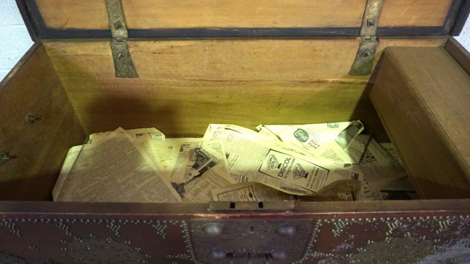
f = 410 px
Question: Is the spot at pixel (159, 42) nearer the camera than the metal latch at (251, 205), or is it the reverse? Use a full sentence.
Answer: Between the spot at pixel (159, 42) and the metal latch at (251, 205), the one closer to the camera is the metal latch at (251, 205).

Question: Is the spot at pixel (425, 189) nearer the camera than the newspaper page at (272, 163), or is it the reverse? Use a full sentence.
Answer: Between the spot at pixel (425, 189) and the newspaper page at (272, 163), the one closer to the camera is the spot at pixel (425, 189).

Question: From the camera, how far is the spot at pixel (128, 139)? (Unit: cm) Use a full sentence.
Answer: From the viewpoint of this photo, the spot at pixel (128, 139) is 121 cm away.

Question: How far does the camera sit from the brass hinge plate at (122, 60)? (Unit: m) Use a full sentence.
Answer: From the viewpoint of this photo, the brass hinge plate at (122, 60) is 1.08 m away.

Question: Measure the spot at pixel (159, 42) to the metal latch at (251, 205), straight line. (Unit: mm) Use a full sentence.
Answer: Between the spot at pixel (159, 42) and the metal latch at (251, 205), the distance is 538 mm.

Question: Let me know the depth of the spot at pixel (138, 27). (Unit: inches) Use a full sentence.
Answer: The distance from the camera to the spot at pixel (138, 27) is 41 in.

